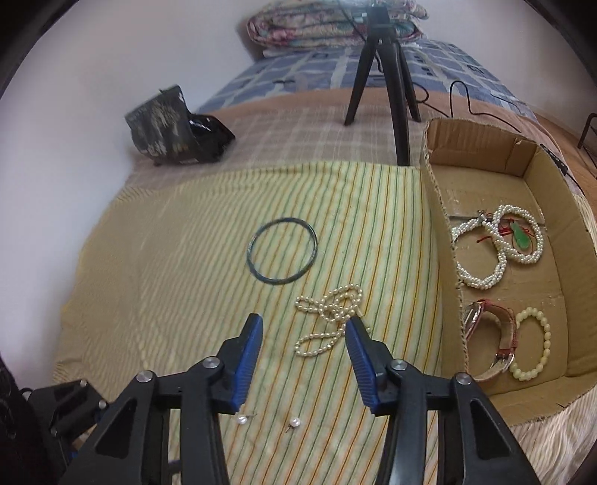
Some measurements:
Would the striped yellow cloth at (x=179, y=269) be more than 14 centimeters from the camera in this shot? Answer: yes
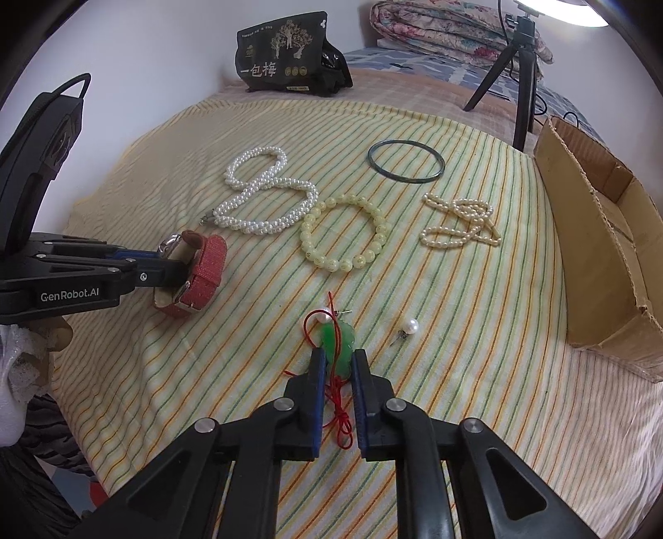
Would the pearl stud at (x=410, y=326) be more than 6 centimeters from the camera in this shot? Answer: yes
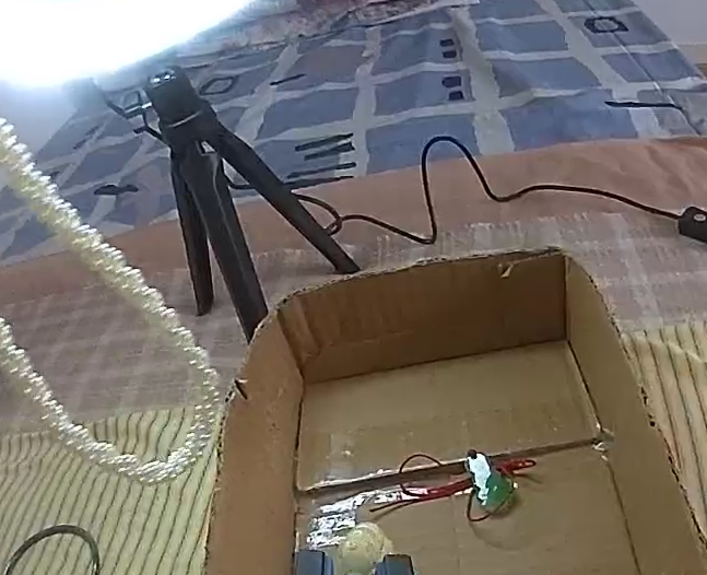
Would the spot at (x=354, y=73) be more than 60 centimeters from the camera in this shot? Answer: yes
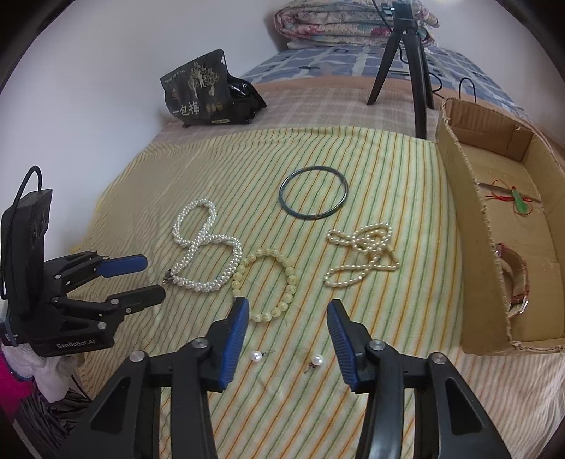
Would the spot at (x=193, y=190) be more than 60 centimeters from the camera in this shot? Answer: no
